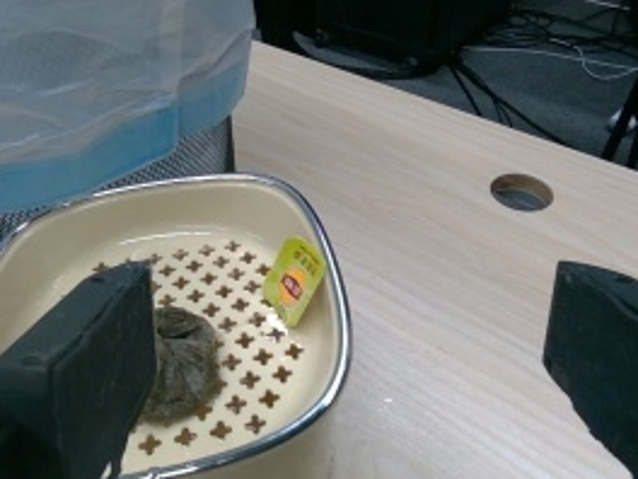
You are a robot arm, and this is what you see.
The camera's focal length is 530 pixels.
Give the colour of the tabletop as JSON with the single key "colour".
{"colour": "light beige"}
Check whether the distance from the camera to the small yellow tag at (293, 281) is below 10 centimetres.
no
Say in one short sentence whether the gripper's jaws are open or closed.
The gripper's jaws are open.
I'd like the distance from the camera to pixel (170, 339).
approximately 20.2 centimetres
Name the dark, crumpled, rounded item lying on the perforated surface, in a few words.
A used tea bag
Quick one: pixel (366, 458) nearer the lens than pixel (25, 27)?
no
